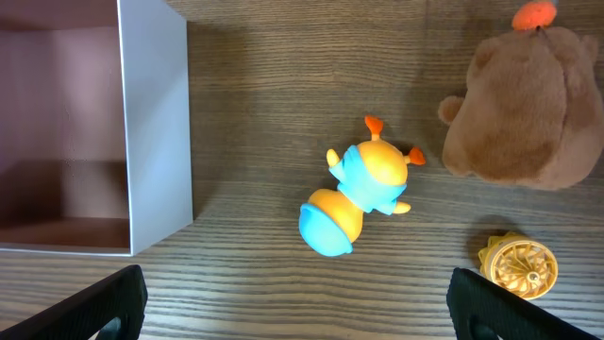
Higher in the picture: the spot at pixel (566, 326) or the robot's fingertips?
the robot's fingertips
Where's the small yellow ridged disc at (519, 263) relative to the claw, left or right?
right
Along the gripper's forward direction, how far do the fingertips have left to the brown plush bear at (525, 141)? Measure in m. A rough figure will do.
0.10
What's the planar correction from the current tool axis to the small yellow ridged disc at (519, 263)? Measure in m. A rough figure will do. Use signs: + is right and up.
(+0.17, -0.10)
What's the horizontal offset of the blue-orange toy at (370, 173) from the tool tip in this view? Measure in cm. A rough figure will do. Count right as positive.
+5
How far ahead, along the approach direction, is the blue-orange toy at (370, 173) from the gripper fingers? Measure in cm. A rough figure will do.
13
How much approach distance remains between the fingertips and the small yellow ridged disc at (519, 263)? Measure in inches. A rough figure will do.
5
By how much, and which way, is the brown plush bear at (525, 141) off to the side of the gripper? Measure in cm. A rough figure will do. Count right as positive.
+14
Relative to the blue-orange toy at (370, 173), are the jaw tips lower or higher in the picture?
lower
